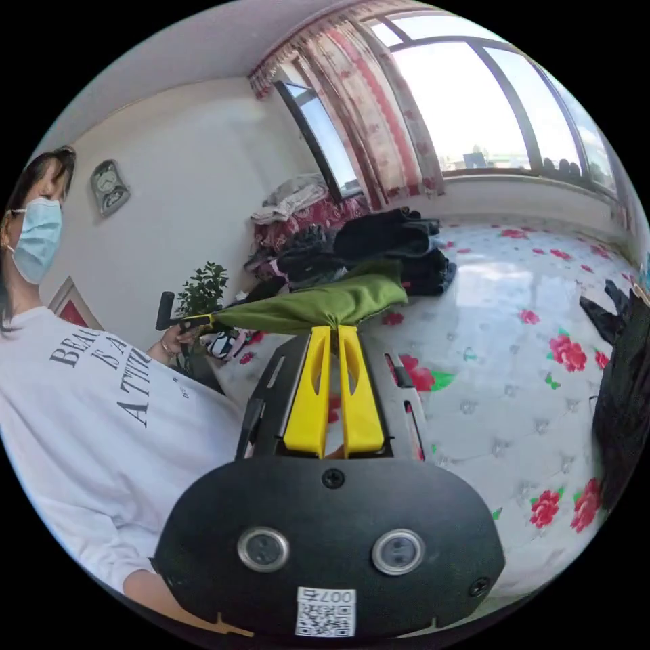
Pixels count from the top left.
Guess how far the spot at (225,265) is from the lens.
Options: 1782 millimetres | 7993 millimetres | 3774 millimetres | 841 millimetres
1782 millimetres
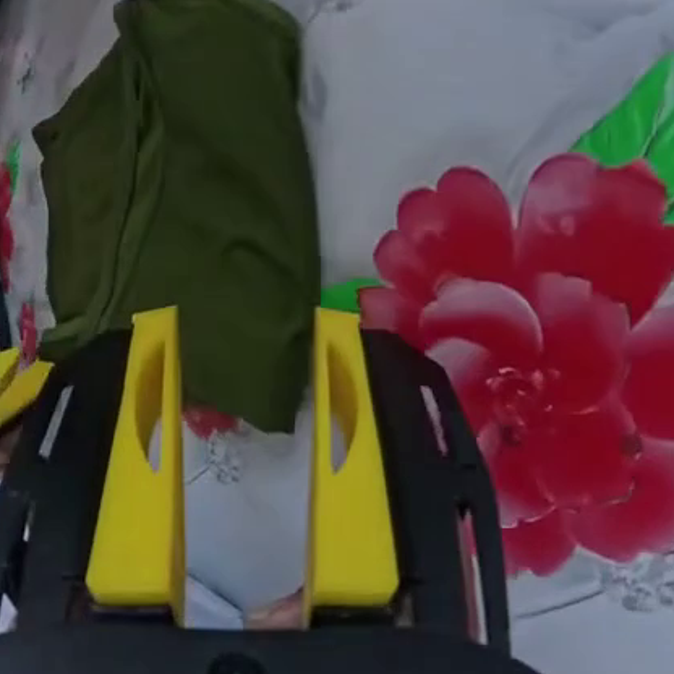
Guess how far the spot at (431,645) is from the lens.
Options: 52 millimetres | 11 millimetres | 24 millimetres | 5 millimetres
52 millimetres
